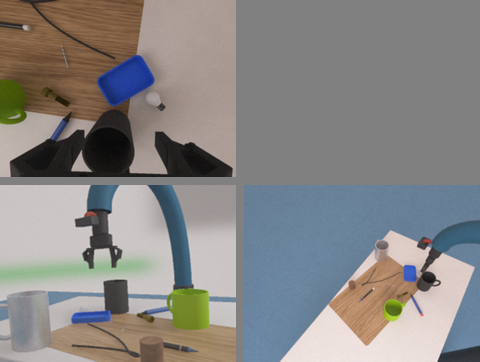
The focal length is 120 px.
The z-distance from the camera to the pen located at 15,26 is 9.8 in.
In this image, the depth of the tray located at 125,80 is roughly 9.9 in.
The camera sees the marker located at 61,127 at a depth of 9.8 in.
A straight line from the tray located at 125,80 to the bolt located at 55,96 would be 6.0 in long.
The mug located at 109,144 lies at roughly 9.8 in from the camera.
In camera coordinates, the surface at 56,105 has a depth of 10.4 in.
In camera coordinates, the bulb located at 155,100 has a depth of 8.9 in.
